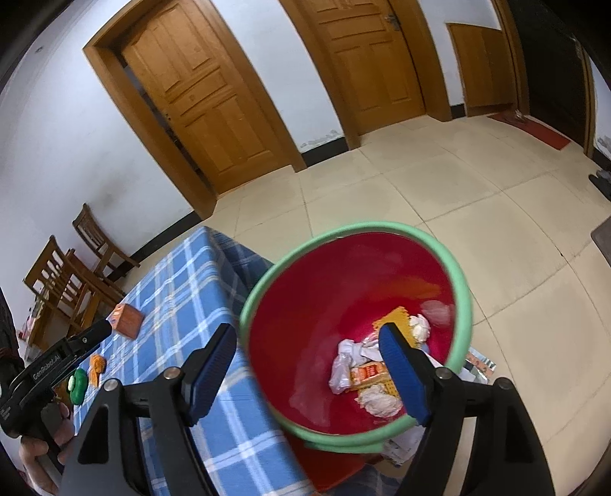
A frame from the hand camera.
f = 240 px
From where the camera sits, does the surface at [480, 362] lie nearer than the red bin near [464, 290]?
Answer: No
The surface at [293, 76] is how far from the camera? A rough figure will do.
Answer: 1152 mm
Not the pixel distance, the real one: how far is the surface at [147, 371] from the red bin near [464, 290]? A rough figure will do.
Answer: 373 mm
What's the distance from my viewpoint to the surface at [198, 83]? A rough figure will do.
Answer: 1248 mm
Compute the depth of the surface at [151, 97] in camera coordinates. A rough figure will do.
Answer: 1253 mm
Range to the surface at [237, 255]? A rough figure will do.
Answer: 488 mm
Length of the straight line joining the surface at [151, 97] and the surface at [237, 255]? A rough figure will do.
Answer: 1954 mm
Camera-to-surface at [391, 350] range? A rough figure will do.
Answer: 97 mm
